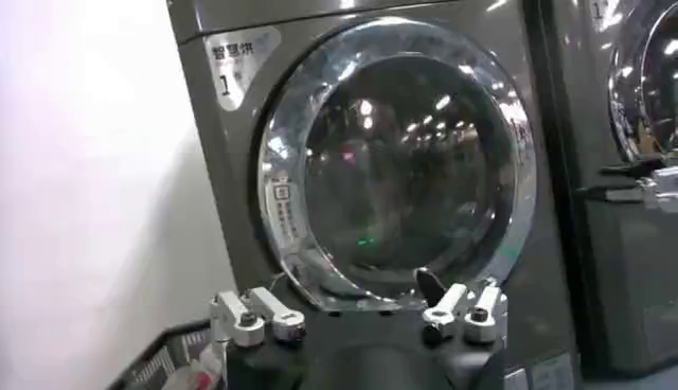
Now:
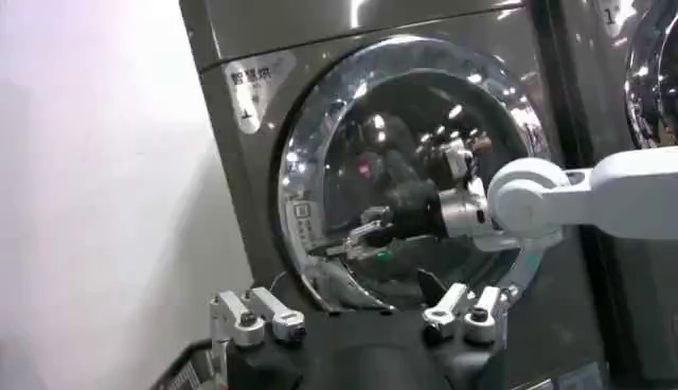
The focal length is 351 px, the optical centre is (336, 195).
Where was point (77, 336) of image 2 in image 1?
[45, 320]
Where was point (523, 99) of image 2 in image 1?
[512, 93]
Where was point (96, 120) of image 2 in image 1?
[71, 95]
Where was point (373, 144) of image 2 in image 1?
[358, 131]
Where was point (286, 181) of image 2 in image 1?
[268, 166]
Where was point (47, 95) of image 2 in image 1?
[15, 66]
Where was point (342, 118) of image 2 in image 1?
[326, 100]
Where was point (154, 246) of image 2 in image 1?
[129, 229]
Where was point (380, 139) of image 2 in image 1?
[366, 126]
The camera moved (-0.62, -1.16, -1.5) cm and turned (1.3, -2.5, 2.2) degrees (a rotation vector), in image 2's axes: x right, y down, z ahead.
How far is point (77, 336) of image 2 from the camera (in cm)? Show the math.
Match in image 1: (45, 320)
Lens distortion: small
With the camera's turn undone = (45, 320) rotated by (-1.3, 2.5, -2.2) degrees = (73, 335)
Disparity in x = 73 - 77 = -4 px, too small to triangulate
Depth ≈ 124.1 cm
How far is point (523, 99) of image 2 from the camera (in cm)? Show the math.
Match in image 1: (512, 93)
Lens distortion: small
With the camera's turn undone = (512, 93) rotated by (-1.3, 2.5, -2.2) degrees = (526, 92)
Disparity in y = 92 - 99 = -7 px, too small to triangulate
Depth ≈ 67.0 cm
